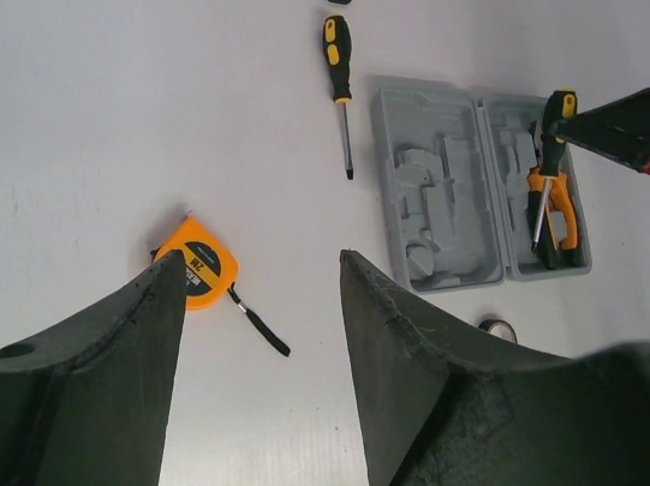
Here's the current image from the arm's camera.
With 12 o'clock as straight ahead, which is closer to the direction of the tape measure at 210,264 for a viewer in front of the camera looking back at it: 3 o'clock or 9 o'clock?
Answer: 3 o'clock
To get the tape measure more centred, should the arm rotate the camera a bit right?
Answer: no
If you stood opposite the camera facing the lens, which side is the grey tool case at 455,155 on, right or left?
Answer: left
